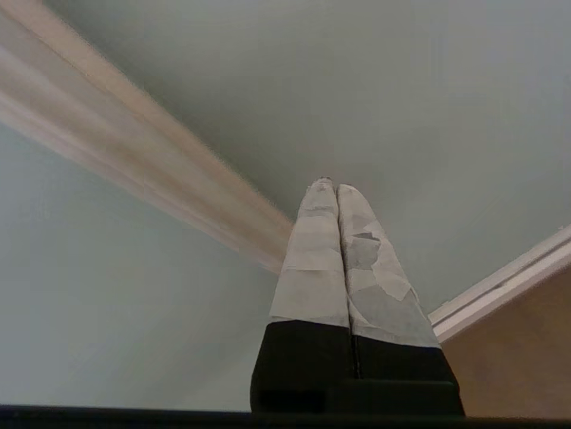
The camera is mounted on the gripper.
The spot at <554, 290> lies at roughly 81.1 centimeters from the camera.
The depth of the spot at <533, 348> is 78.2 centimeters.
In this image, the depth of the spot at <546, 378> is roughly 75.4 centimeters.
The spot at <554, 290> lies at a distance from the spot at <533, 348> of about 13.9 centimeters.
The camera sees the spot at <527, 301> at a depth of 81.9 centimeters.
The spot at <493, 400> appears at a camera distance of 77.1 centimeters.
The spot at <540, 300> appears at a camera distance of 81.2 centimeters.
